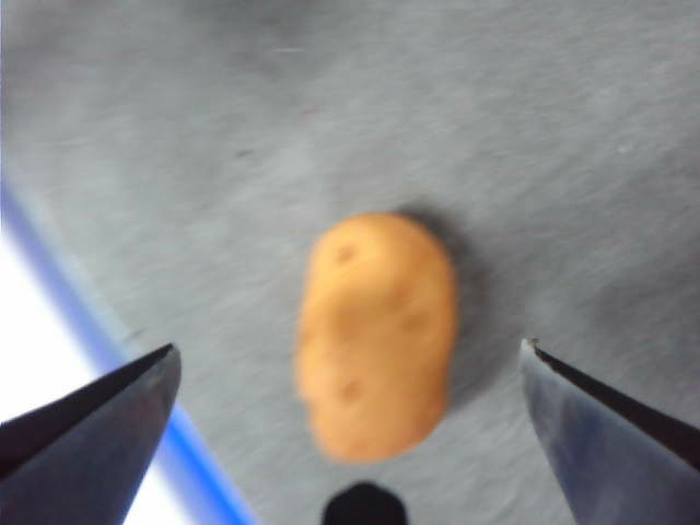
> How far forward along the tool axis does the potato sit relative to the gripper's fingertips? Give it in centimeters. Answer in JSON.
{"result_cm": 3}
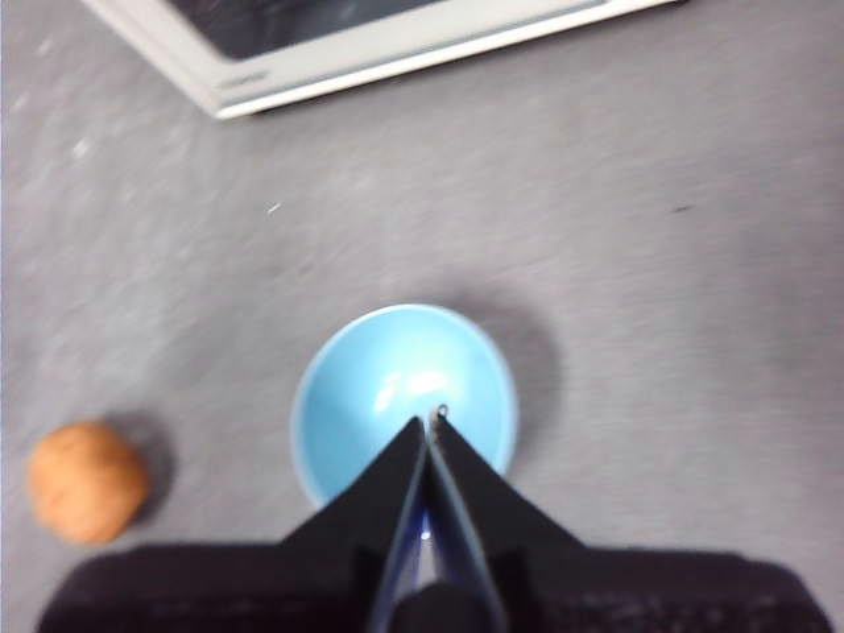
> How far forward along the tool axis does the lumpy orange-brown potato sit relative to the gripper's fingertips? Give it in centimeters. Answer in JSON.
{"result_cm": 19}
